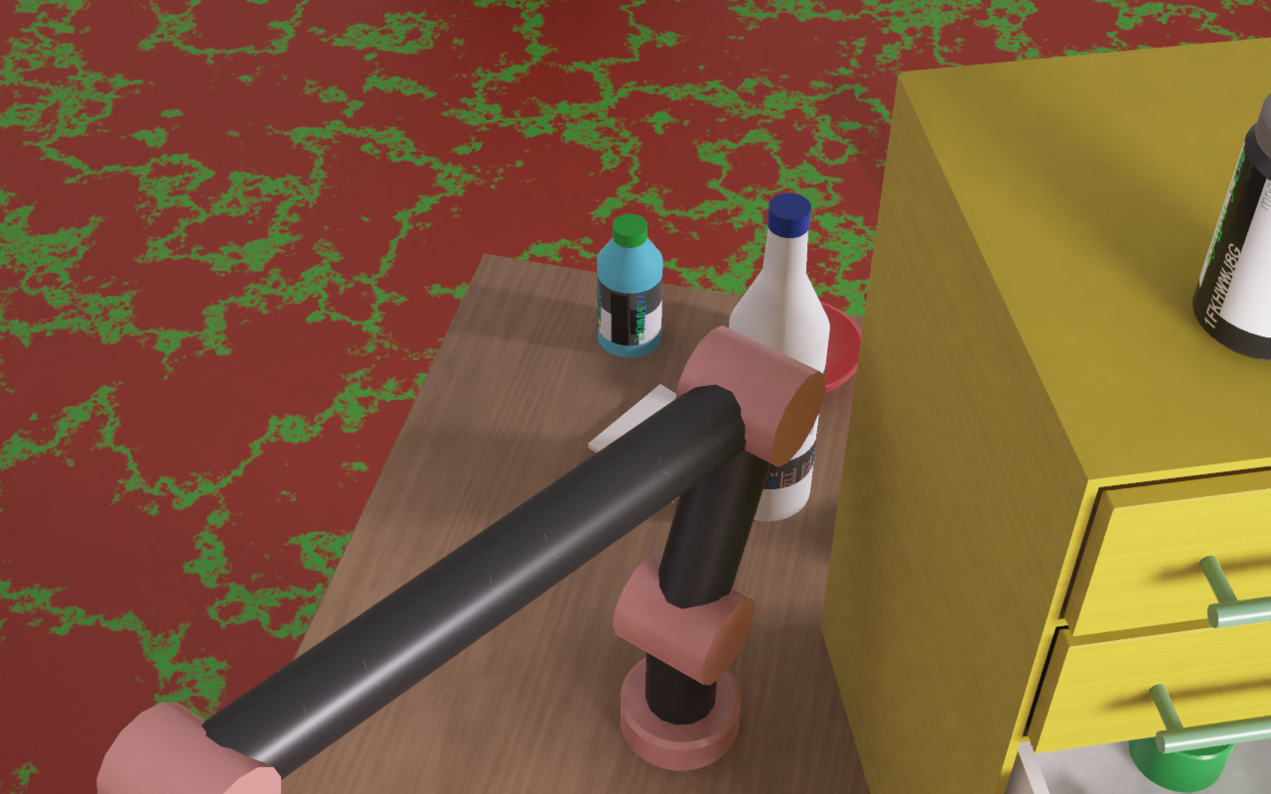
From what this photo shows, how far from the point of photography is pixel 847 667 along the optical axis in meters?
1.226

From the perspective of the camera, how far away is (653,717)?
1202mm

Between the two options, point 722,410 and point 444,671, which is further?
point 444,671

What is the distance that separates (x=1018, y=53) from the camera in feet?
10.679

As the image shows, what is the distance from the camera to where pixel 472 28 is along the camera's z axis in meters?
3.305

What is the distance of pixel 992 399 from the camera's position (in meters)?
0.838

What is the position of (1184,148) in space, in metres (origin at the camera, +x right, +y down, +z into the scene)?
(0.291, -0.132, 0.890)

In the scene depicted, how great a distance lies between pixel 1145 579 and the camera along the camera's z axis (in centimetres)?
76.5

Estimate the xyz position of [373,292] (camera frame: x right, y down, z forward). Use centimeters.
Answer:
(-43.1, -17.3, 276.3)

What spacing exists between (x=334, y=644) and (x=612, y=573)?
1.383 ft

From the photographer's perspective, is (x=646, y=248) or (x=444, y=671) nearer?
(x=444, y=671)

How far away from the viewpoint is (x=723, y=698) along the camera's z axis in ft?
3.982

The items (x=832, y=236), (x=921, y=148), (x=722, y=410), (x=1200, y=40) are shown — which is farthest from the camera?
(x=1200, y=40)

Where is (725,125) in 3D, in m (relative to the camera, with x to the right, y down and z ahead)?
(0.166, -0.500, 3.087)

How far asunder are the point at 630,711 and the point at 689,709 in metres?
0.047

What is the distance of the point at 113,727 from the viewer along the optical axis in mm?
2175

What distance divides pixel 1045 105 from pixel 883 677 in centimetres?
40.9

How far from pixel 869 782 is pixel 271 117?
222.2cm

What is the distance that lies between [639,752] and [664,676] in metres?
0.083

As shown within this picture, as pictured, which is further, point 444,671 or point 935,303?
point 444,671

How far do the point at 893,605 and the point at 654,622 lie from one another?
160mm

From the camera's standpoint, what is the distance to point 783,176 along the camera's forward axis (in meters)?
2.983

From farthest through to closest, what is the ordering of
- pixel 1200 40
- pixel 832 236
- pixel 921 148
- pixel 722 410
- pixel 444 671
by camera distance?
pixel 1200 40, pixel 832 236, pixel 444 671, pixel 722 410, pixel 921 148
